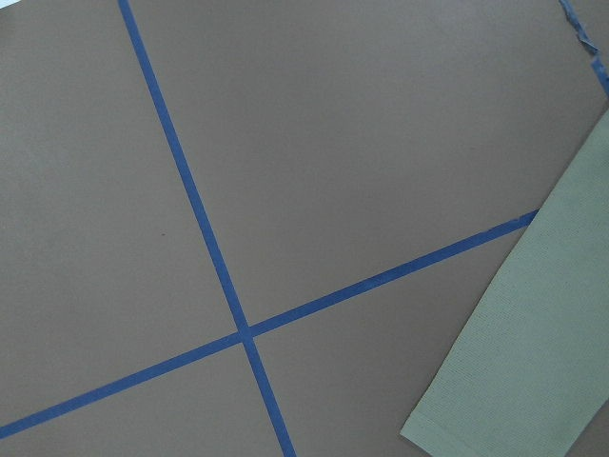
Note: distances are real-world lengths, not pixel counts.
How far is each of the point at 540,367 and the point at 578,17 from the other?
33.4 centimetres

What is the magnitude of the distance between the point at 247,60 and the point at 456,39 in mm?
203

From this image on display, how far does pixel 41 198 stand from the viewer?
0.421 metres

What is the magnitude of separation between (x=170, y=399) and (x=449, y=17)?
0.443 meters

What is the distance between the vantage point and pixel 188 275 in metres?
0.405

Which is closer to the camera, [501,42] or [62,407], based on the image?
[62,407]

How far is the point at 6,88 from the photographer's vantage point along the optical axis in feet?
1.436

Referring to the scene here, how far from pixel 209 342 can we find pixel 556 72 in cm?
40.9

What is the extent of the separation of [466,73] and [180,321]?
1.161 ft

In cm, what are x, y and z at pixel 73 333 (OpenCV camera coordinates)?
(-21.0, 9.3, 40.2)

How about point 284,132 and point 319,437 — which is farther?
point 284,132

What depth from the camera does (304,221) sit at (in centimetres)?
40.8

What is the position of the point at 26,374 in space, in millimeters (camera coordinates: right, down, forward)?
(-252, 130, 398)

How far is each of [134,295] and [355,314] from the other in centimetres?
20.1

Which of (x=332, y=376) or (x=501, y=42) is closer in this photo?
(x=332, y=376)

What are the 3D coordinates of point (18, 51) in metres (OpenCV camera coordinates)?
(-0.288, -0.180, 0.443)

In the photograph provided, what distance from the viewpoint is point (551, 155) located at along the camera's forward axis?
408mm

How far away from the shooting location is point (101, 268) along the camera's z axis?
0.409 meters

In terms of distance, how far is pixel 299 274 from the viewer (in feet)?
1.318

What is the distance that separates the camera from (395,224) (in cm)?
40.5

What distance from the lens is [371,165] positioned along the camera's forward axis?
1.356 ft
